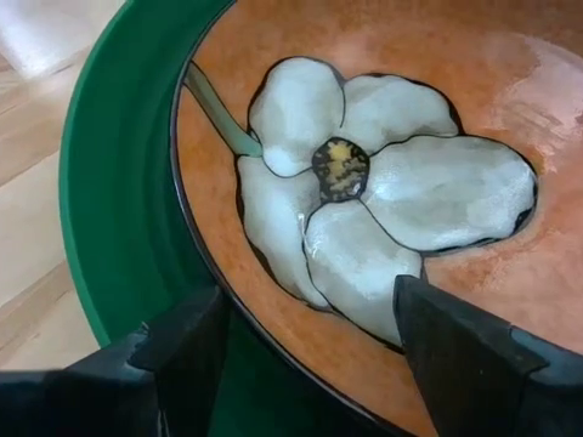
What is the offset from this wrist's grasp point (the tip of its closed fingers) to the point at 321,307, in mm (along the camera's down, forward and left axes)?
(7, 9, -3)

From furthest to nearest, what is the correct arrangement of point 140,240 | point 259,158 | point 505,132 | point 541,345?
1. point 505,132
2. point 259,158
3. point 140,240
4. point 541,345

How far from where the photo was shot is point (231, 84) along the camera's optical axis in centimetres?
13.7

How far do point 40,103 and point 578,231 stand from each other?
220mm

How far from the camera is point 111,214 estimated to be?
0.109 metres

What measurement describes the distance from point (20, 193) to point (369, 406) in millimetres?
147

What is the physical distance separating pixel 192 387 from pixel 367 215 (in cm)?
8.4

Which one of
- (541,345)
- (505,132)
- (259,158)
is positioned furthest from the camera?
(505,132)

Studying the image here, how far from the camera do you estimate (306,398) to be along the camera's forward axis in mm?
108

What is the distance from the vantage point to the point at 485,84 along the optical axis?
16.3 cm

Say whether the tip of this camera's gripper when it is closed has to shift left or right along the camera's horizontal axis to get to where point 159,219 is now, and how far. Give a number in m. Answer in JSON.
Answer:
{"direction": "left", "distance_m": 0.047}

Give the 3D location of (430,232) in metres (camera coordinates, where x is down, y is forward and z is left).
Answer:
(0.005, 0.136, -0.047)

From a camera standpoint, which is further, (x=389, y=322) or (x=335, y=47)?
(x=335, y=47)

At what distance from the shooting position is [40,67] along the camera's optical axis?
177 mm

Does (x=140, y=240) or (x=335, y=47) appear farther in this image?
(x=335, y=47)

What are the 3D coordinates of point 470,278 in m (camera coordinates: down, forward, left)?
(0.020, 0.132, -0.059)

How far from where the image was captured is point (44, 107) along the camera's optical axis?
168 millimetres

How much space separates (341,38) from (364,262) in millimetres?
94

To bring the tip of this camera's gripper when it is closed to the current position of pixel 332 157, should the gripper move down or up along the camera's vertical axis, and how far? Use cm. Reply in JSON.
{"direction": "up", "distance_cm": 4.3}

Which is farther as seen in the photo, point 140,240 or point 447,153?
point 447,153

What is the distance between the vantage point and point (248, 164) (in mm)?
134

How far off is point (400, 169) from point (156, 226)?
0.287 feet

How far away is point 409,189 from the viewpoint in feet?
0.465

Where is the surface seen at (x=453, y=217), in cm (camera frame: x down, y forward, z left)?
(0.0, 13.9, -5.6)

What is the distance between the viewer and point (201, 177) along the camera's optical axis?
120 millimetres

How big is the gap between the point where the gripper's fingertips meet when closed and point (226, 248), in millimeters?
28

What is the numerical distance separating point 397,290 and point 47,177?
0.454 ft
